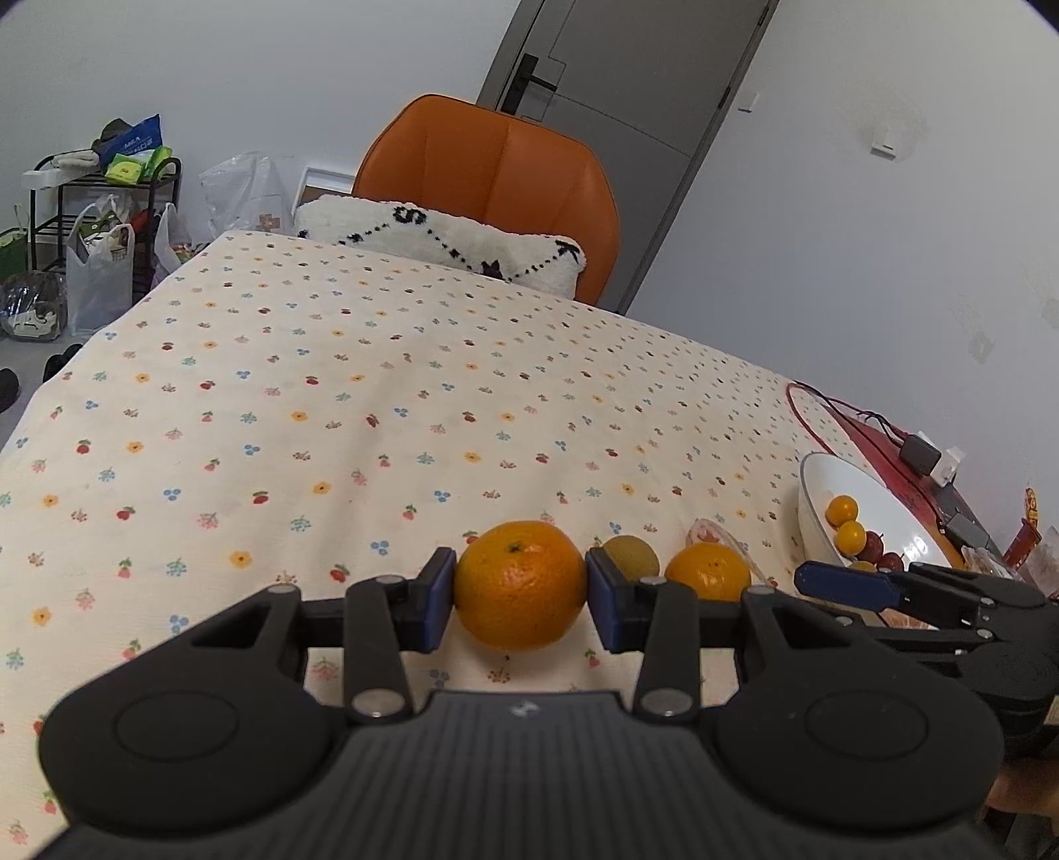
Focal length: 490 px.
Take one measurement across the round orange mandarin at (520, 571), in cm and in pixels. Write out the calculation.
Physical span ≈ 3.9 cm
Opposite edges: (520, 520), (520, 652)
Span in pixels = 652 − 520 = 132 px
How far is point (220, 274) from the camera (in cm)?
28.6
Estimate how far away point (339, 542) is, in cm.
17.2
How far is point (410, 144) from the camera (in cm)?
66.3
